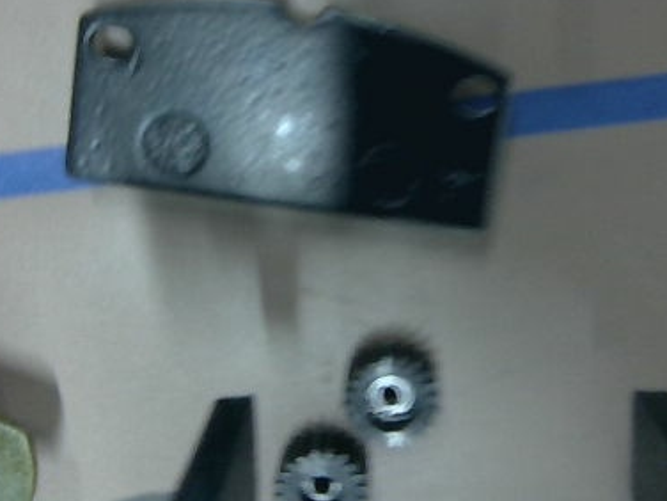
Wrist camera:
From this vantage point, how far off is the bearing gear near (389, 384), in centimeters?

18.8 cm

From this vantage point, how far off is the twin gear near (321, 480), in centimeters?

19.1 cm

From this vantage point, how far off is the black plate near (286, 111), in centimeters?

16.7 cm

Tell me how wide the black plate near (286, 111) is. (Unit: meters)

0.039 m

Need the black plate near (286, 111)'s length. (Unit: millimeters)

87 mm

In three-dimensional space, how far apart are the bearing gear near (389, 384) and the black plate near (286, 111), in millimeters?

69 mm

